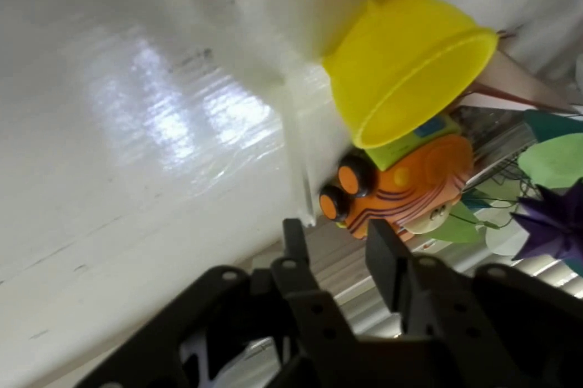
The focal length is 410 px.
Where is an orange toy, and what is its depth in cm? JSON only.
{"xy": [408, 194], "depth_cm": 25.9}
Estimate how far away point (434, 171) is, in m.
0.260
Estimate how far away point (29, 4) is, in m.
0.078
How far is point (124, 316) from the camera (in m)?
0.358
